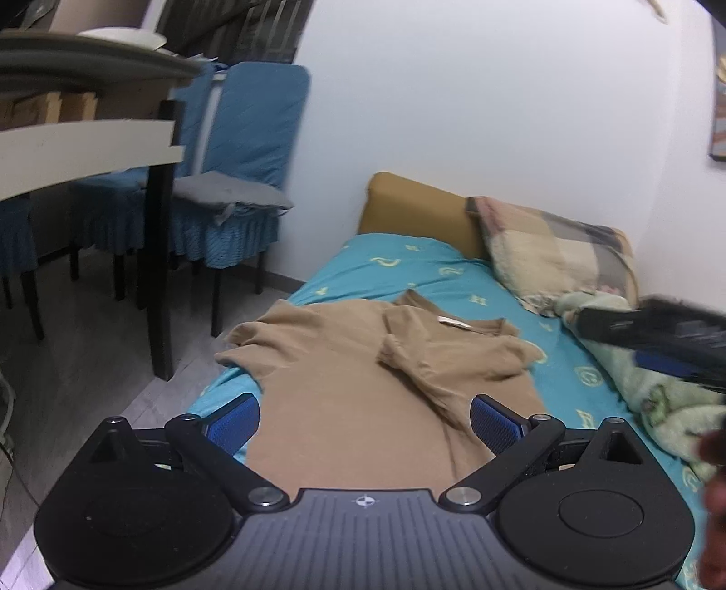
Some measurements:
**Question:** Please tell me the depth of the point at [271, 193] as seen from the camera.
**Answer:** 41.0 inches

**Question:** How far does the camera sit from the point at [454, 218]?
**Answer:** 40.2 inches

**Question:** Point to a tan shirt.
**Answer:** [363, 376]

